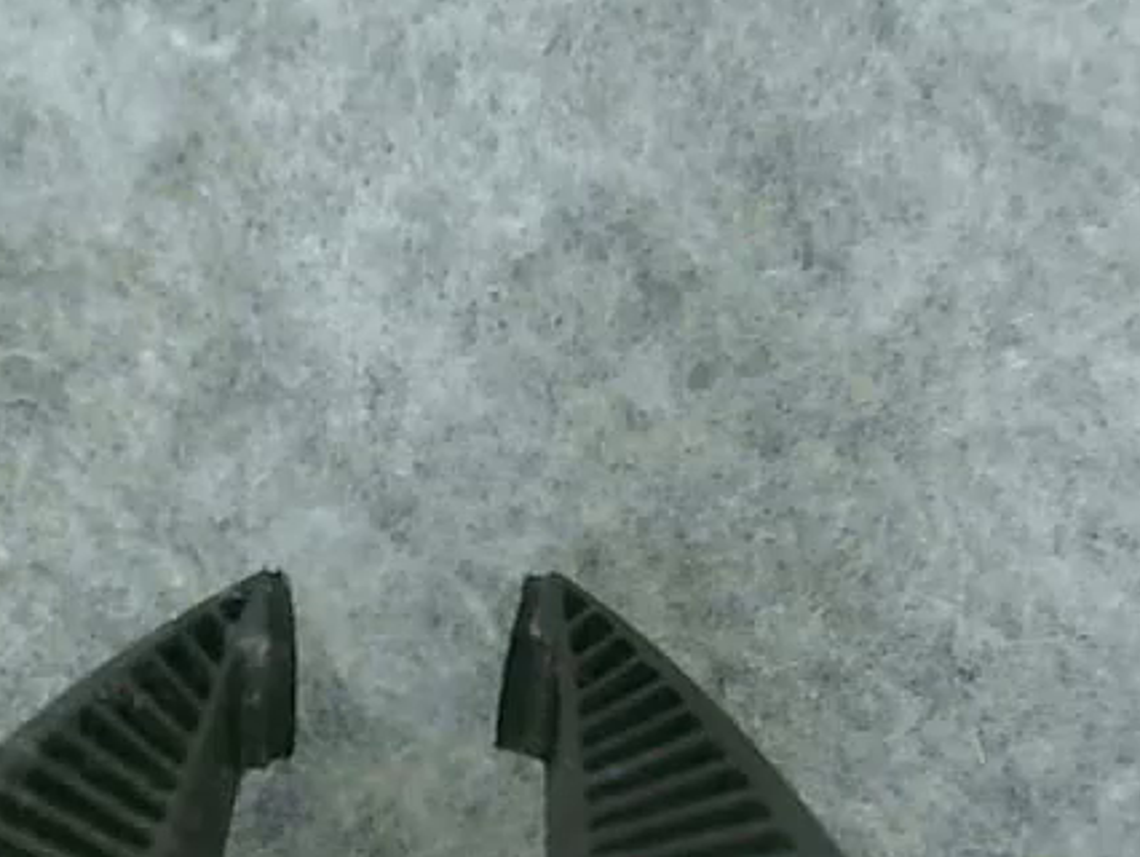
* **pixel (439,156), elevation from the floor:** 0.0 cm
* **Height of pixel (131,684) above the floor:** 2.0 cm
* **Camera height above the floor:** 12.7 cm
